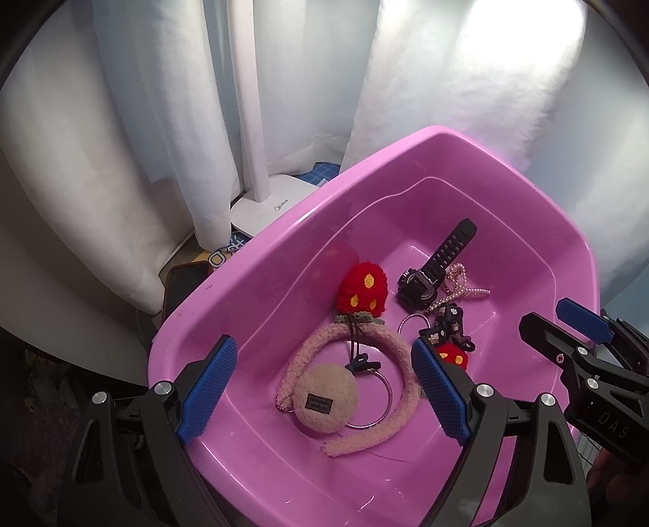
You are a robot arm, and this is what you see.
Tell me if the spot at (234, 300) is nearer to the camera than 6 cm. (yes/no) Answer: no
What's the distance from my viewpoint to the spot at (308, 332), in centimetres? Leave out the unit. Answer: 26
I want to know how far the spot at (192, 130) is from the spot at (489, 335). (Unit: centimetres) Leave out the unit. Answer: 44
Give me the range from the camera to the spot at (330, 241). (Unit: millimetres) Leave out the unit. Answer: 185
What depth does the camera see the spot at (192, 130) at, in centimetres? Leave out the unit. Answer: 19
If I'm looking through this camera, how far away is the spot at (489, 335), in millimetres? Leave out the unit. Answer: 293
